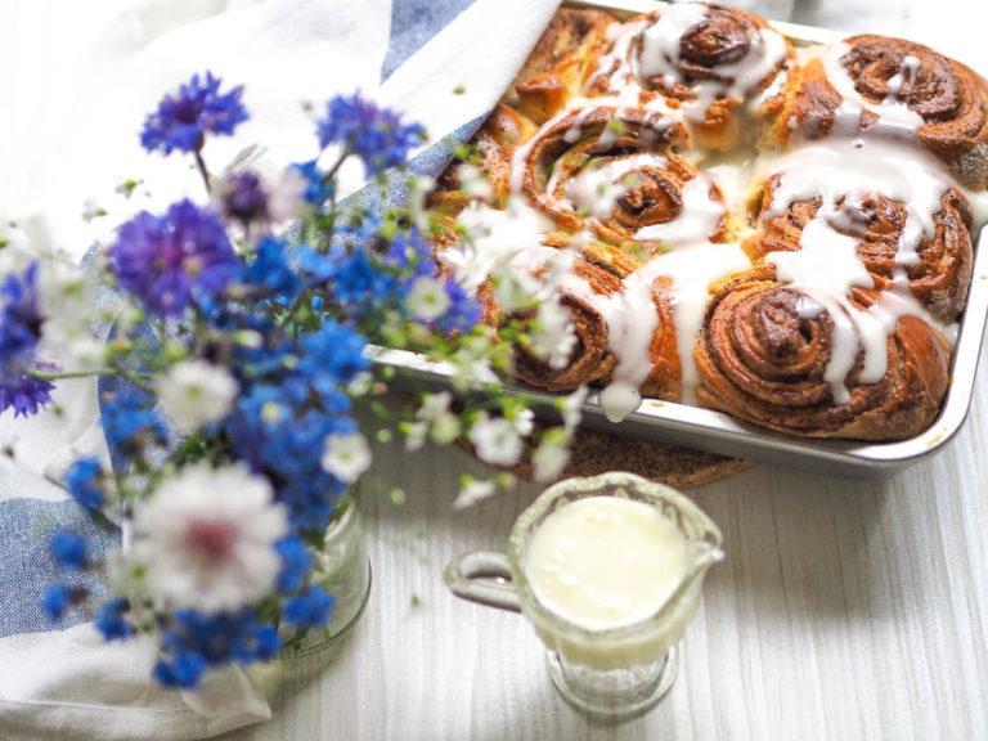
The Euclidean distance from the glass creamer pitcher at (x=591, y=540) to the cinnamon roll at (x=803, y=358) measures 11.5 centimetres.
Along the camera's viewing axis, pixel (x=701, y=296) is 75.3 centimetres out.
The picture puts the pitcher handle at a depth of 68.1 centimetres.
